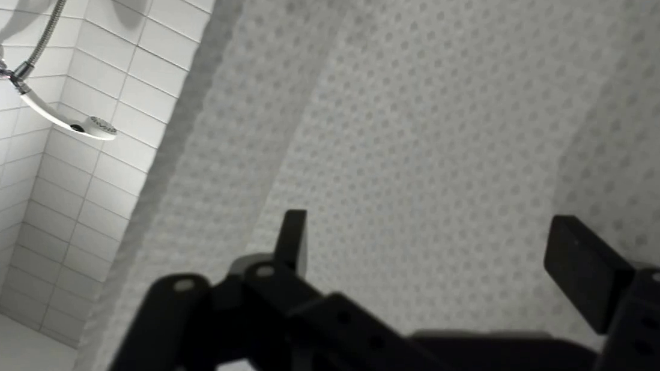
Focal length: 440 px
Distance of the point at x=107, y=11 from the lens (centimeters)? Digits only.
106.9

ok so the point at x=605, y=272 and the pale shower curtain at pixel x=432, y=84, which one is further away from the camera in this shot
pale shower curtain at pixel x=432, y=84

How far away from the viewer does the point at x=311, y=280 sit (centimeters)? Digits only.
23.7

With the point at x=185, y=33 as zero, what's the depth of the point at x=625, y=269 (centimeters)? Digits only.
-94.5

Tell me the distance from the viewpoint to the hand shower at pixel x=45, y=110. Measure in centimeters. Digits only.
94.7

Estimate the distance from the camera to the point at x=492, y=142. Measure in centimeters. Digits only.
18.6

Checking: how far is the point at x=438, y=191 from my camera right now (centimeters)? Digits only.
19.9

